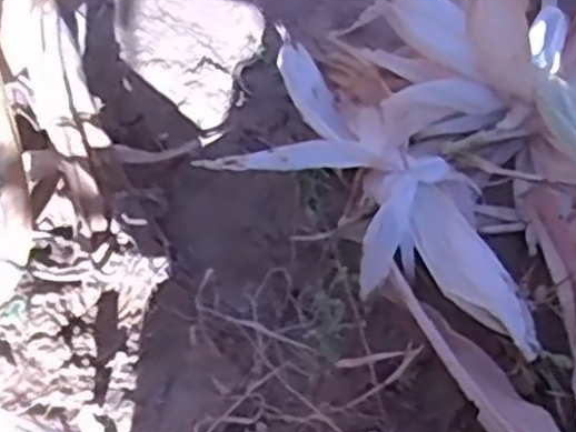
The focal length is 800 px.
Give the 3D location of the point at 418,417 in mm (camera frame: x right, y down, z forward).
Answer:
(139, 212, 844)

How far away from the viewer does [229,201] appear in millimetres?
993

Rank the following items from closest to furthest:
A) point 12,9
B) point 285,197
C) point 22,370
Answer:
1. point 12,9
2. point 22,370
3. point 285,197

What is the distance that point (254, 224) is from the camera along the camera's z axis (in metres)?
0.98

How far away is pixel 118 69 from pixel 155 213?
0.664ft

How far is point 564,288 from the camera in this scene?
79.6 cm

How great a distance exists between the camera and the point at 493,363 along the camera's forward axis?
0.79m

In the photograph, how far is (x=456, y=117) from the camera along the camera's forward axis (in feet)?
2.99

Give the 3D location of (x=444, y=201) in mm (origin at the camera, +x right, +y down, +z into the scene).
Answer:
(170, -16, 859)

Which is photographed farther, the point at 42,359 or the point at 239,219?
the point at 239,219

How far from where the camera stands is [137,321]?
949mm

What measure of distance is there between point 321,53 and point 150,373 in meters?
0.43

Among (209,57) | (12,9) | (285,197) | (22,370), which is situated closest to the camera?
(12,9)

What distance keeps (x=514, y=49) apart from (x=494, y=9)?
0.161ft

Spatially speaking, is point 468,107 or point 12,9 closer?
point 12,9

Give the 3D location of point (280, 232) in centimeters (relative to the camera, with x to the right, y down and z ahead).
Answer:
(-0.7, 1.9, 96.4)

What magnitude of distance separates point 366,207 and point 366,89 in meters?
0.16

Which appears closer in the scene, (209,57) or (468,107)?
(468,107)

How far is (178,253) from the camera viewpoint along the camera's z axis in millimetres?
988

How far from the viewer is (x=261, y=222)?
38.45 inches

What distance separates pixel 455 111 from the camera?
0.91 metres

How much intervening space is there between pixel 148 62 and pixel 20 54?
0.41m

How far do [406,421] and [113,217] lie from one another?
368mm
